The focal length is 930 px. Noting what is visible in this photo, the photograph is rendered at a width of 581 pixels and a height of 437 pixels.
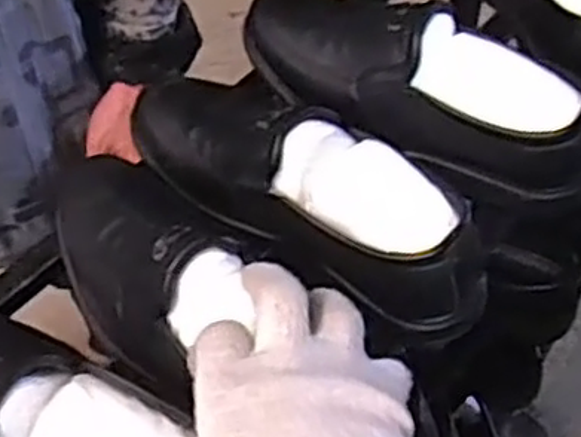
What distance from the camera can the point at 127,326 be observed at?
0.550m

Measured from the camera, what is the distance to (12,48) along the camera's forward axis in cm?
79.8

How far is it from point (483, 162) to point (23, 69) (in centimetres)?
42.7

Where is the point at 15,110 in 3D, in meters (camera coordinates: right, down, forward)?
(-0.247, -0.097, 0.833)

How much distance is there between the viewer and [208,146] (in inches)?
23.73

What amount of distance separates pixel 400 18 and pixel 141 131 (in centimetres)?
19.4

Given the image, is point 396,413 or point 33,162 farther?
point 33,162

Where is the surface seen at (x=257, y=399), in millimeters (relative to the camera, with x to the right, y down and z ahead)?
(-14, 77, 405)

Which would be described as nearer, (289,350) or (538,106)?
(289,350)

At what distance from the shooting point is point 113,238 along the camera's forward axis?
557 mm

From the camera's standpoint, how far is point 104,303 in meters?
0.566

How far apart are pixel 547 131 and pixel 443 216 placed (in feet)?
0.318

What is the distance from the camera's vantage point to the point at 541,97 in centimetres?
59.5

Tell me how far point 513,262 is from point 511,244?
0.016 m

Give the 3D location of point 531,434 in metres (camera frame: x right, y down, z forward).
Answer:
(0.399, 0.357, 1.574)

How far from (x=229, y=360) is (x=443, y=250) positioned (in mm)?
155

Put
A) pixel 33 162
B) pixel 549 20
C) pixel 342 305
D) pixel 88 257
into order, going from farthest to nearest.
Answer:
pixel 33 162 > pixel 549 20 > pixel 88 257 > pixel 342 305

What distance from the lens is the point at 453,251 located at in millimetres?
525

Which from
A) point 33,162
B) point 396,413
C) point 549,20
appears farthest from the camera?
point 33,162

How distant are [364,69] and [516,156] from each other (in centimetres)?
11.3

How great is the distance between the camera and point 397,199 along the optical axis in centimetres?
55.3

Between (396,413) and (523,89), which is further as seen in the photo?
(523,89)

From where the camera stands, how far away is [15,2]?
2.509ft
